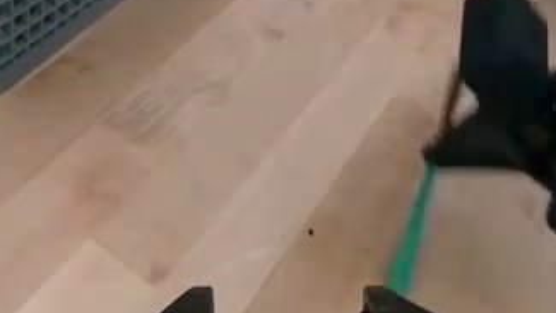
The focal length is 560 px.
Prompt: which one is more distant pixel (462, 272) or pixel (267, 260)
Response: Pixel (462, 272)

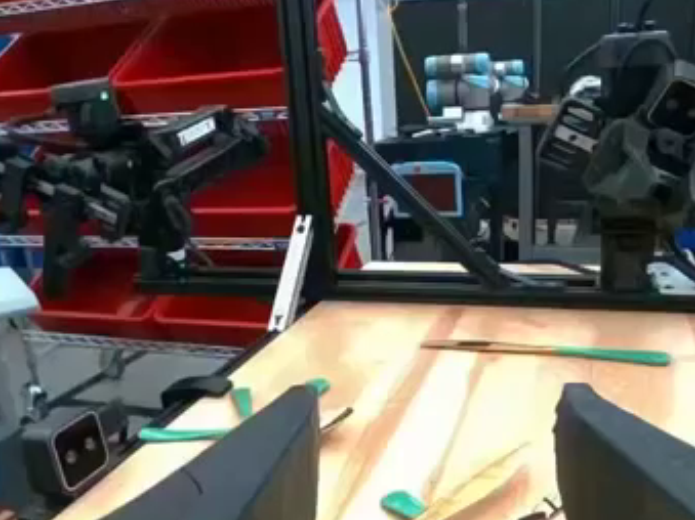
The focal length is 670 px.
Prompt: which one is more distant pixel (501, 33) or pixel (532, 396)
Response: Pixel (501, 33)

